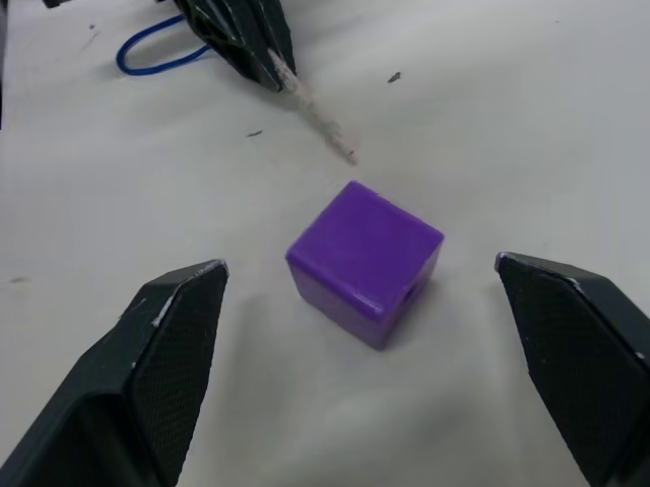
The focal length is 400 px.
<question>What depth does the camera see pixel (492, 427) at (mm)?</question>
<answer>93 mm</answer>
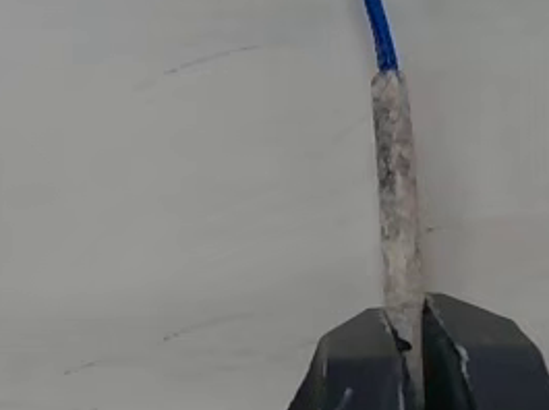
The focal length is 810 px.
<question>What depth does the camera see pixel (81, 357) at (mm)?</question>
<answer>109 mm</answer>
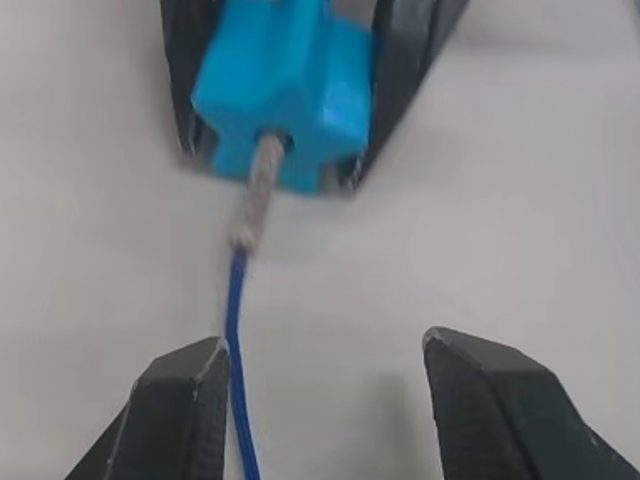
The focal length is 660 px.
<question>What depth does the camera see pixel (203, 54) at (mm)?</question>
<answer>122 mm</answer>
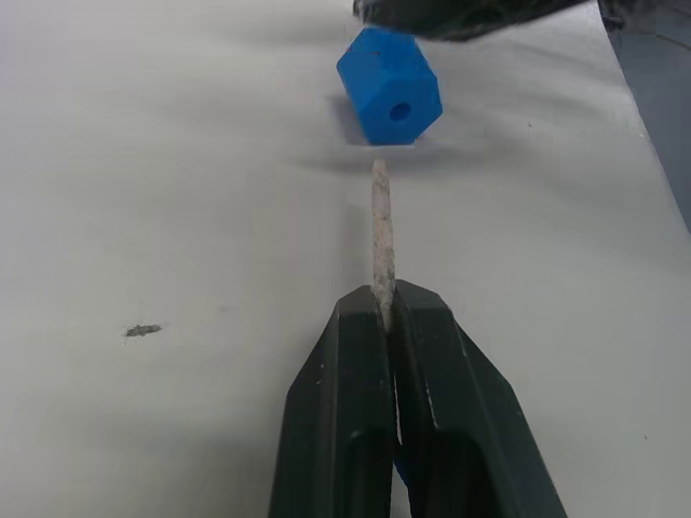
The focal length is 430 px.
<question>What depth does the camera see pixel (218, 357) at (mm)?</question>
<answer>100 mm</answer>
